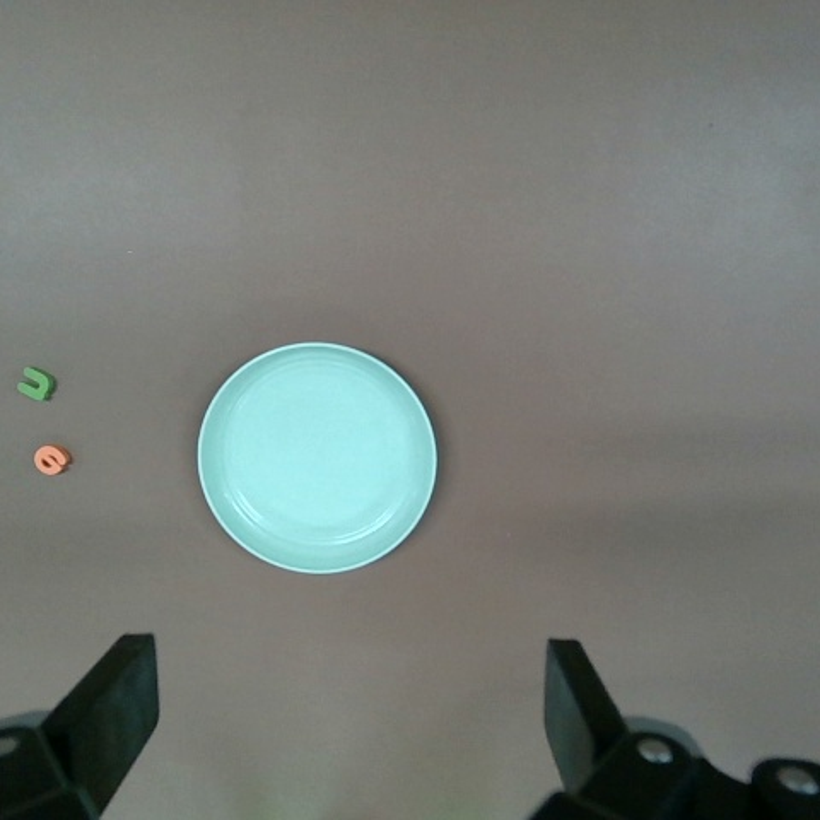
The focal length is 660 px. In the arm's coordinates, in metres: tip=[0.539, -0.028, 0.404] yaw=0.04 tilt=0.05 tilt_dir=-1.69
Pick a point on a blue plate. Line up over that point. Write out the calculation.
Blue plate: at (318, 453)
Going straight down, the gripper lands at: (386, 403)
Error right in the picture ≈ -0.059 m
Error up in the picture ≈ -0.044 m
Picture right, in the arm's axes = (cos(yaw), sin(yaw)) = (cos(0.04), sin(0.04)) = (0.999, 0.040)
Picture up, in the arm's axes = (-sin(yaw), cos(yaw)) = (-0.040, 0.999)
Move = error right × picture right + error up × picture up = -0.059 × (0.999, 0.040) + (-0.044) × (-0.040, 0.999) = (-0.057, -0.046) m
New position = tip + move = (0.539, -0.028) + (-0.057, -0.046) = (0.482, -0.074) m
Distance to move = √((-0.057)² + (-0.046)²) = 0.073 m
Lined up before moving (within 0.02 m)? 0.073 ≥ 0.02, so no
